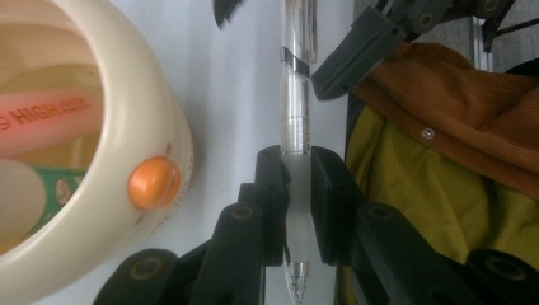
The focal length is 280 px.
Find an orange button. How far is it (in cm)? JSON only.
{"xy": [153, 183], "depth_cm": 7.9}
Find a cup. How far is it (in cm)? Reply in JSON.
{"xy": [127, 127], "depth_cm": 7.7}
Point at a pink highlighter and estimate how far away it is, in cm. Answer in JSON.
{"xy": [43, 117], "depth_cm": 10.8}
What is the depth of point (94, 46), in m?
0.07
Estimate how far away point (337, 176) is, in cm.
8.0
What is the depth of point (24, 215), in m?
0.08
